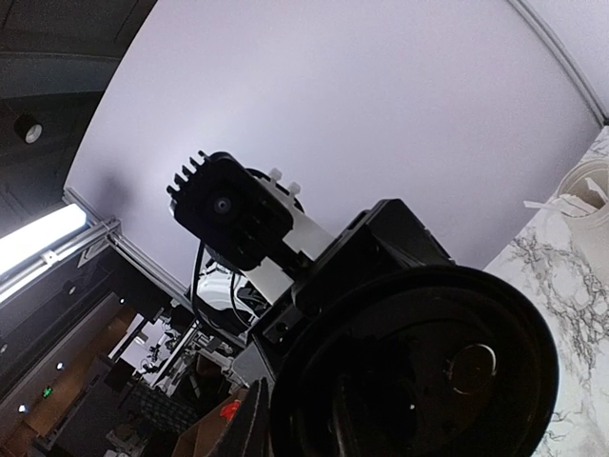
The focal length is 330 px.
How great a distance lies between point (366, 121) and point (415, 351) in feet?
1.908

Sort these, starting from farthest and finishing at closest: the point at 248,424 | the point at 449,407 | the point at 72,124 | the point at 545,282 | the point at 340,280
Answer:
the point at 72,124 > the point at 545,282 > the point at 340,280 > the point at 449,407 > the point at 248,424

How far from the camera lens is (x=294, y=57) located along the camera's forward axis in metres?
0.587

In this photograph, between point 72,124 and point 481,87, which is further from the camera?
point 72,124

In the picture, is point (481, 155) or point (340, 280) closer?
point (340, 280)

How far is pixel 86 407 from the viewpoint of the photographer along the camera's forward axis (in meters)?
2.414

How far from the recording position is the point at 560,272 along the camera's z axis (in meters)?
0.428

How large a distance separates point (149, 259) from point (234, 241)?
746mm

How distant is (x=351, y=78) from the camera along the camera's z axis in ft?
1.925

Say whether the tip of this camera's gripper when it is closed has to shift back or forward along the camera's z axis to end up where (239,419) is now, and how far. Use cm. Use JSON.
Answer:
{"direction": "back", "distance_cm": 2.4}

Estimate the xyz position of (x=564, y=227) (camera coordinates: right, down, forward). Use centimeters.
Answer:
(50.3, 0.3, 47.5)

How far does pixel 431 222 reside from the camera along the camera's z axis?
660 millimetres

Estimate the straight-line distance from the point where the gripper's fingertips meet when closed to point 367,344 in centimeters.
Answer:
2.6

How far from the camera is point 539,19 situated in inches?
18.19

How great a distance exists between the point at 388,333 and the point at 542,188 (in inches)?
29.20

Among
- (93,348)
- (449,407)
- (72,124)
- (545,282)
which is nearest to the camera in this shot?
(449,407)

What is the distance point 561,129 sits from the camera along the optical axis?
0.550 metres

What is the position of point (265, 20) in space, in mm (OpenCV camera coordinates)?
(-62, -408, 568)

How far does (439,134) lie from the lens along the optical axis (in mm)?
600

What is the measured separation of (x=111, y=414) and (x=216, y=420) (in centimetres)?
237.8

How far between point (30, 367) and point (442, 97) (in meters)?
5.898

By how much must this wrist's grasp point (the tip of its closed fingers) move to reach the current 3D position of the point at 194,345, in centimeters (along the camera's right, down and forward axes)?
(-34.8, 35.4, 93.4)

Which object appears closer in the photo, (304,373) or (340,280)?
(304,373)

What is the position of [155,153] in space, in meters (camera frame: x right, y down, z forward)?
(-0.324, -0.164, 0.695)

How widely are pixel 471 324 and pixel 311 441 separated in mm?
61

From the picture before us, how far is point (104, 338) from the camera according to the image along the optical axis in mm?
5107

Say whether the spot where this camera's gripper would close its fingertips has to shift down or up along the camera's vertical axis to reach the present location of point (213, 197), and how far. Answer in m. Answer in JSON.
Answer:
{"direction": "up", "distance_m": 0.063}
